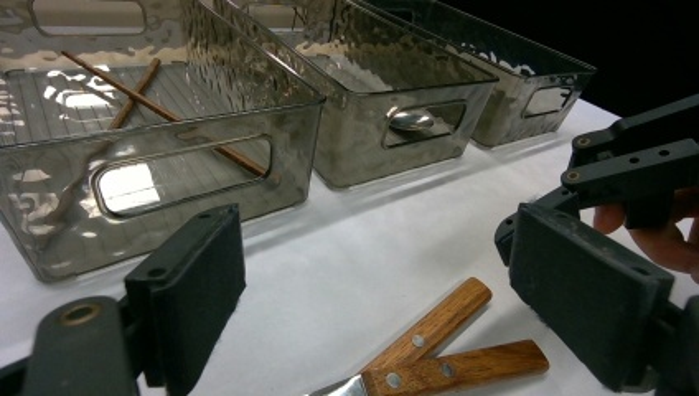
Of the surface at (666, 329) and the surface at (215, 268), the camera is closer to the surface at (666, 329).
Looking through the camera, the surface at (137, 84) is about 0.313m away.
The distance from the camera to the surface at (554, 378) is 0.179m.
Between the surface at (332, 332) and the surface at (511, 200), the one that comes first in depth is the surface at (332, 332).
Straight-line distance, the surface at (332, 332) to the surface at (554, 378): 0.114m.
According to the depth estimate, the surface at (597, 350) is 0.067m from the camera.
